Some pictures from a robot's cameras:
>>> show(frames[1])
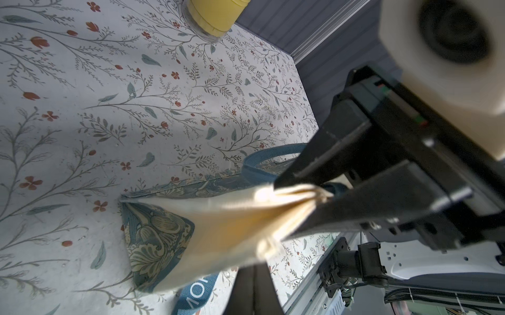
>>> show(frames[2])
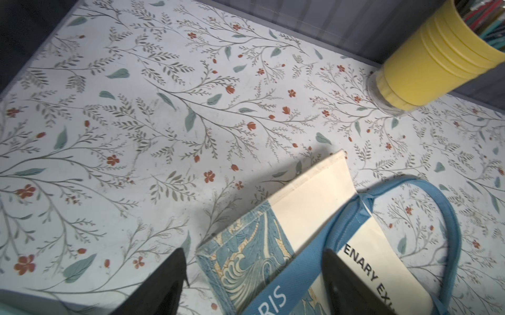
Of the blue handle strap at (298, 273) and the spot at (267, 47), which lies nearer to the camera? The nearer one is the blue handle strap at (298, 273).
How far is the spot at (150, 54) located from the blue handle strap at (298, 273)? Somewhere around 38.2 cm.
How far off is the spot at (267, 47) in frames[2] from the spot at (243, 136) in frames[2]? I'd say 19.8 cm.
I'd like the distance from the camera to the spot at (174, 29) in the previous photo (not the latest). Its depth is about 38.2 cm.
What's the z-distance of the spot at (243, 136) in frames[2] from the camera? I'd estimate 28.7 cm.
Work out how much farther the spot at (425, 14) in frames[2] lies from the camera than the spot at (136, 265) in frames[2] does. I'd say 13.8 cm.
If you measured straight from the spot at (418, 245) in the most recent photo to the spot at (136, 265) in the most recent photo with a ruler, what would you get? Around 42.1 cm.
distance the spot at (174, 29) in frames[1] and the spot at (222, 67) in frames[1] ~12.4 cm
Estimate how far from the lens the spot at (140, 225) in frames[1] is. It's about 22.9 cm away.
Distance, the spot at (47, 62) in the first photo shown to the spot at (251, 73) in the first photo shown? The distance is about 42.6 cm.
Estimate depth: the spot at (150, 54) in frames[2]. That's 29.9 cm.
